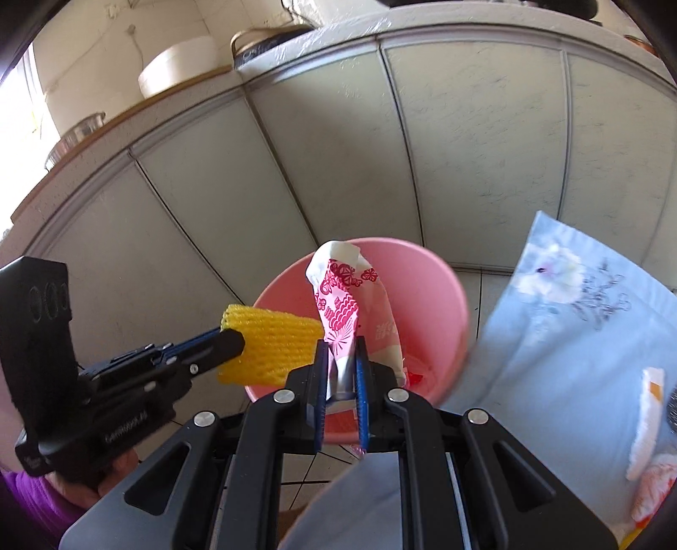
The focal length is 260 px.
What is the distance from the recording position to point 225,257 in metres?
0.613

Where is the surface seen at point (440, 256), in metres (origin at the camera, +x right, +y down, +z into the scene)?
(0.318, -0.073, 0.774)

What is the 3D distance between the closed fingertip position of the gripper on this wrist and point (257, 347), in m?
0.067

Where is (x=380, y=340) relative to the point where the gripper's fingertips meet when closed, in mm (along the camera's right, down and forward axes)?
(21, -4, 6)

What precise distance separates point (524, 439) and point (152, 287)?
24.14 inches

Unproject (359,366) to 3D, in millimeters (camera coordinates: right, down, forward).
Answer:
(8, 35, 102)

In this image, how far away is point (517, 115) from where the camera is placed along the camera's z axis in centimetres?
37.0

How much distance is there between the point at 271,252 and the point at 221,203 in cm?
23.2

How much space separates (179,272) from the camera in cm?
49.8

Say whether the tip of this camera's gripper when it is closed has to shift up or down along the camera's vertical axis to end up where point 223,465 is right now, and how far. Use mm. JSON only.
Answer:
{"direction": "down", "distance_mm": 22}

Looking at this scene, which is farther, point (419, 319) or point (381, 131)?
point (381, 131)

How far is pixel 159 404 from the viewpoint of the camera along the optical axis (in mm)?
97

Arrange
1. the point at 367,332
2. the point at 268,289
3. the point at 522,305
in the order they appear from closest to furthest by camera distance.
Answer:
the point at 367,332
the point at 522,305
the point at 268,289

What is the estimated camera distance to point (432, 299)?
271 millimetres

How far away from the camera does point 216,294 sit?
594 millimetres

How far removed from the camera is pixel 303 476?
542 millimetres

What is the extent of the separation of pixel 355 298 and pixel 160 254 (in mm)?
499

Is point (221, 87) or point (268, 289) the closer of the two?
point (268, 289)

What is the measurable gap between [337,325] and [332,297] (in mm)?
16

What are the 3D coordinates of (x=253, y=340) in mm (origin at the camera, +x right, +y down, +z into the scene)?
(-58, 41, 166)

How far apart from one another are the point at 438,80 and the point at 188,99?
0.545 metres

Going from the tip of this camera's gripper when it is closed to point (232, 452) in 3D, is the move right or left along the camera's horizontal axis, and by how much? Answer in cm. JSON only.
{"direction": "left", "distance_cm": 3.6}

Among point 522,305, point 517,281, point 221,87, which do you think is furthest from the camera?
point 221,87

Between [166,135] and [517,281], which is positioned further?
[166,135]

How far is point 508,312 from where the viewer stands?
0.628 ft

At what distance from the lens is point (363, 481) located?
13.9 cm

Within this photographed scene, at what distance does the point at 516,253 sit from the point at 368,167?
0.491 metres
